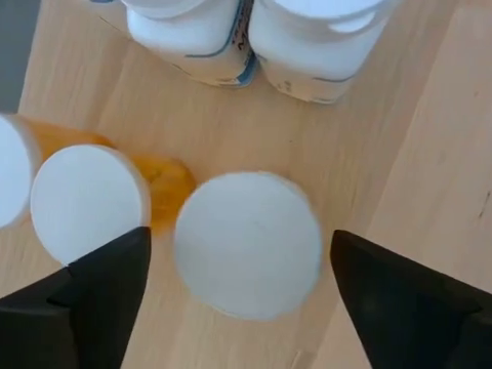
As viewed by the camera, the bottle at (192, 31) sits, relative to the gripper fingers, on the left.
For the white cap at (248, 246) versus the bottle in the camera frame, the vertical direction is down.
